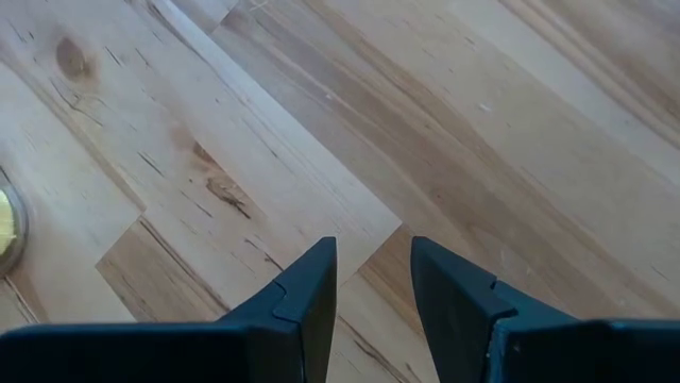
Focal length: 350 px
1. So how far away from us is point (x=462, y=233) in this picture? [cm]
15.5
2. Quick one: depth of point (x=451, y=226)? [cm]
15.6
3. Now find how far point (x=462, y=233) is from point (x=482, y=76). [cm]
7.4
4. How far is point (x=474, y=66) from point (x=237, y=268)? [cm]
15.0
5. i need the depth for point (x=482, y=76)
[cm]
16.0
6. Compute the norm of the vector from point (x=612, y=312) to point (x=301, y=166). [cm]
15.0
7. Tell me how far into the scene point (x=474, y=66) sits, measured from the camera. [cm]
16.1
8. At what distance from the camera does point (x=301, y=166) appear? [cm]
17.1
